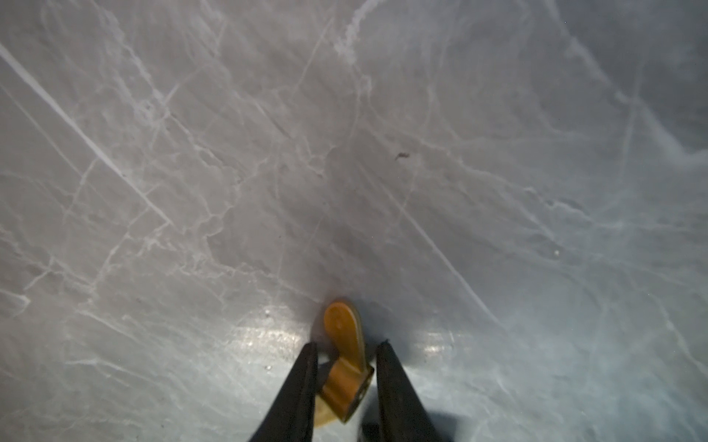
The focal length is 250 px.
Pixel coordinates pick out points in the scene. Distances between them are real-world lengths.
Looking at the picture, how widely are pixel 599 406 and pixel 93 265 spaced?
0.204m

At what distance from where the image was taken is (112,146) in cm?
8.7

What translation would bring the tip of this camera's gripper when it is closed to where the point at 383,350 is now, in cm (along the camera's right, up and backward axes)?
(1.2, 0.7, 0.8)

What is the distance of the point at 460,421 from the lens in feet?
0.333

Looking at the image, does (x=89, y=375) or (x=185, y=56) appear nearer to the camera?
(x=185, y=56)

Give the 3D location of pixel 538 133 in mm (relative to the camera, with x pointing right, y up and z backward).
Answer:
(62, 25, -81)

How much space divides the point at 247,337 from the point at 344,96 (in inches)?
3.60

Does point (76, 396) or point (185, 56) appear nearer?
point (185, 56)

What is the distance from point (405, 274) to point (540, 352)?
0.060 meters

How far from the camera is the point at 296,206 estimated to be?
8.8 cm

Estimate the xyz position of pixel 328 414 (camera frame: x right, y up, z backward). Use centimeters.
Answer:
(-0.7, -6.9, -9.2)

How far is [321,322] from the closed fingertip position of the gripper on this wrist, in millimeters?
16

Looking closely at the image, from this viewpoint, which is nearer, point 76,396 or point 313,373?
point 313,373

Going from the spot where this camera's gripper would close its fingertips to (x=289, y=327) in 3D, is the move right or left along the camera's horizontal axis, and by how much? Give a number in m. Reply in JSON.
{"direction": "left", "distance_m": 0.023}

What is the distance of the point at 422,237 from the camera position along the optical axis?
0.089 m

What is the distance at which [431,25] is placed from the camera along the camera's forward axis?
3.01 inches

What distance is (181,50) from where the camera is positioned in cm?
8.0

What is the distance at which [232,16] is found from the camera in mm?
78

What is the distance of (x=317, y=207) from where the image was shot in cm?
8.8

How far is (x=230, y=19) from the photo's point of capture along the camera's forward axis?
0.257ft

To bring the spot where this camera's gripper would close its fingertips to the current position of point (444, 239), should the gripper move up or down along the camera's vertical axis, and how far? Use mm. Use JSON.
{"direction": "up", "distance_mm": 43}

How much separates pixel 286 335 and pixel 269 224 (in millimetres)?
42

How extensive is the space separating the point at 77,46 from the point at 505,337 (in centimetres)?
17.7

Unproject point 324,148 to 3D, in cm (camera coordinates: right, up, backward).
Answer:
(-0.8, 2.2, -8.4)
